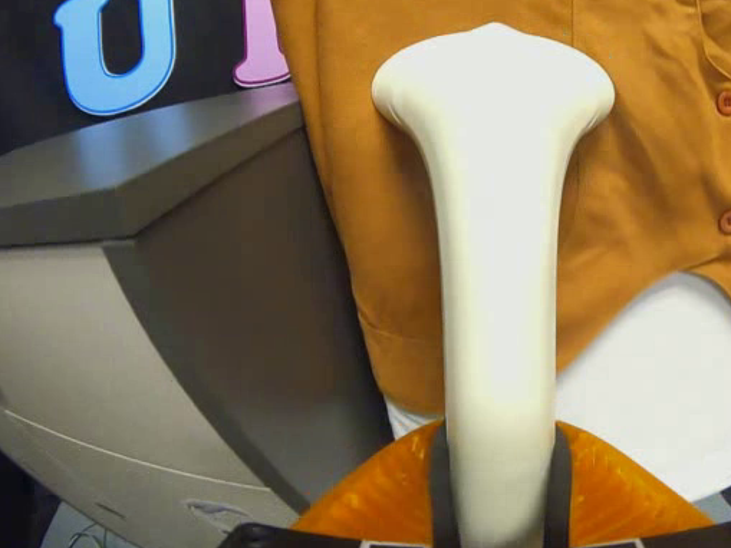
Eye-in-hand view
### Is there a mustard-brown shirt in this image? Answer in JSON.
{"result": true}

